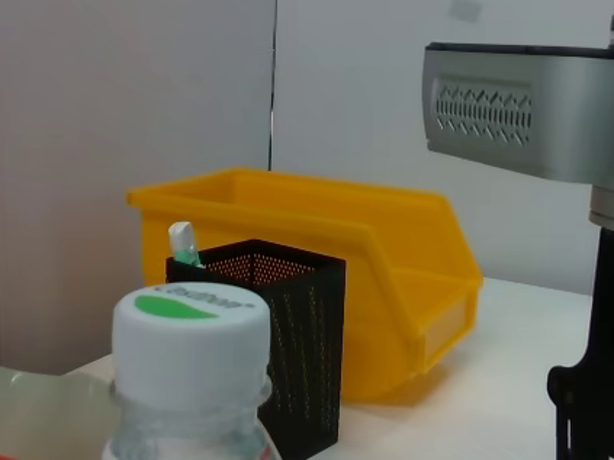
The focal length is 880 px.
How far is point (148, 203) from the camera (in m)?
0.590
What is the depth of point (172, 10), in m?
0.749
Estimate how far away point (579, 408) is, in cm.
34.6
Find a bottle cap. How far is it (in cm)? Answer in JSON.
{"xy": [190, 343], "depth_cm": 16.7}
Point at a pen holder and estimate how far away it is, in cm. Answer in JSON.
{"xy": [301, 285], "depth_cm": 45.5}
